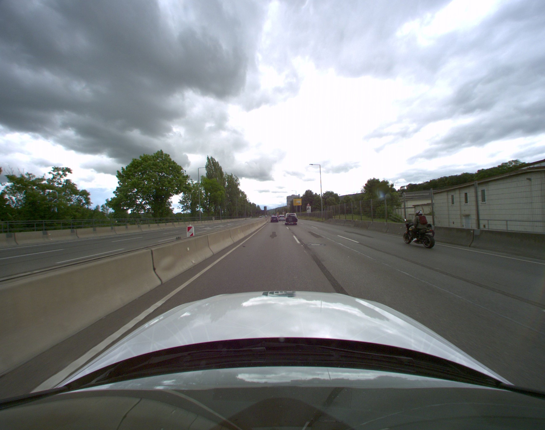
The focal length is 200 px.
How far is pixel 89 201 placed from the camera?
21.4 m

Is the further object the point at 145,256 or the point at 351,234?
the point at 351,234

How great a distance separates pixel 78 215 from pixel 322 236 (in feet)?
74.6

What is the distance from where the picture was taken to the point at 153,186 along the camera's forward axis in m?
29.1

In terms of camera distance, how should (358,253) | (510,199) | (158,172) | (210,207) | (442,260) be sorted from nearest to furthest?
(442,260) → (358,253) → (510,199) → (158,172) → (210,207)

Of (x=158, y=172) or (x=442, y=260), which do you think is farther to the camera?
(x=158, y=172)

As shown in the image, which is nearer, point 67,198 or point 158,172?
point 67,198

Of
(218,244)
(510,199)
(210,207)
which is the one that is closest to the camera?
(218,244)

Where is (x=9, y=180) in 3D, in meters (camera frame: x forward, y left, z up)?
(16.75, 21.88, 2.73)

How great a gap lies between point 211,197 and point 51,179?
36.6 metres

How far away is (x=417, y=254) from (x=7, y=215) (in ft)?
96.7

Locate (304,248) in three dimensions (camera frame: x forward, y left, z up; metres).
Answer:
(9.23, -1.28, -1.56)

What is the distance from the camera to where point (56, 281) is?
105 inches

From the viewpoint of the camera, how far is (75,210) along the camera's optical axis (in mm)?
19029

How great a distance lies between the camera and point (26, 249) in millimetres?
10764

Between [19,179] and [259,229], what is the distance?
20945 millimetres

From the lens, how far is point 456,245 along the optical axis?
31.4 feet

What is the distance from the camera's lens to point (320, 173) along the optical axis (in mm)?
39549

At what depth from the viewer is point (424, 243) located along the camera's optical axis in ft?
29.8

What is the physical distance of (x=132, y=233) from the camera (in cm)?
2060

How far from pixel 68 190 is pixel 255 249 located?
22.2 m

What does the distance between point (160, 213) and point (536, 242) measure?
141 ft

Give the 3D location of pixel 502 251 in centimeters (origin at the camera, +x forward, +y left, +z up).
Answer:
(786, -871, -141)
